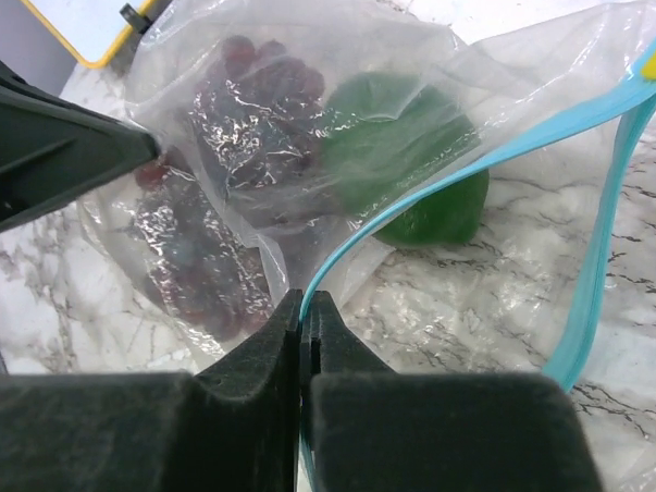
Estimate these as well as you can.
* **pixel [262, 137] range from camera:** 21.5 cm
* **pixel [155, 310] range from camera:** 32.4 cm
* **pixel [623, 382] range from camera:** 16.1 cm
